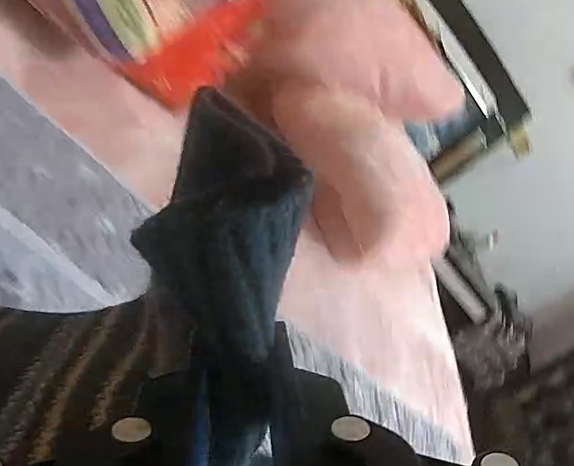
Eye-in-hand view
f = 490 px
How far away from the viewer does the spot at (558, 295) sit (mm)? 2459 millimeters.
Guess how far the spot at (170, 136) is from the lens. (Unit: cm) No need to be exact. 67 centimeters.
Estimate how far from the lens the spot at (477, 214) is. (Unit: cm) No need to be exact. 209 centimeters.
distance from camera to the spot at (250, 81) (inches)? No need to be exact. 35 inches.
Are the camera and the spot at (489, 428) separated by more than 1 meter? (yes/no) Yes.
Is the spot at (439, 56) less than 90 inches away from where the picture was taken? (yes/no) Yes.
